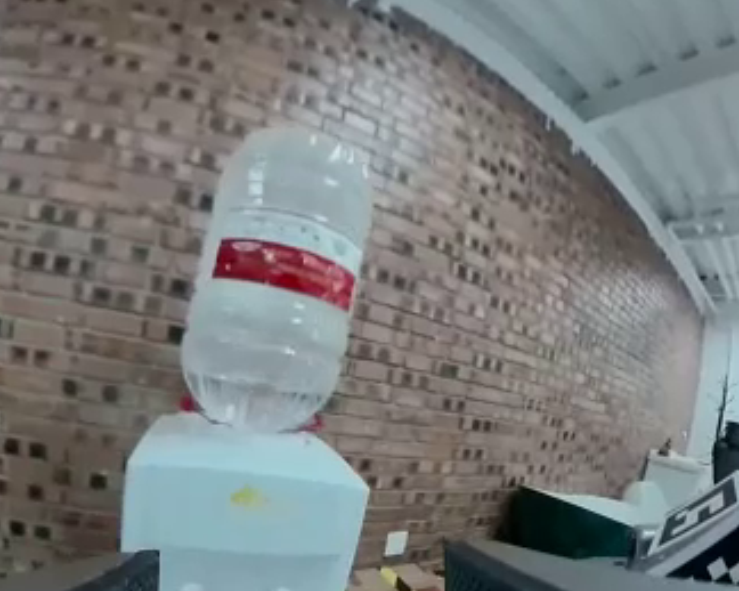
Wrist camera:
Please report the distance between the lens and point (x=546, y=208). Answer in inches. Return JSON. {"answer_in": 64.2}
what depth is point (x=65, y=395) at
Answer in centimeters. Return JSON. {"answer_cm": 61.8}
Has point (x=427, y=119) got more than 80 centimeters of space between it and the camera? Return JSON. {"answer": true}
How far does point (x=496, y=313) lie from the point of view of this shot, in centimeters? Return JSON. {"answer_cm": 137.6}
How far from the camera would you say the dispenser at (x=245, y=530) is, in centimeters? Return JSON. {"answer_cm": 31.5}
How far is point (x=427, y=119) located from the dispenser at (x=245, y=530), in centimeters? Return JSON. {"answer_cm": 139.5}
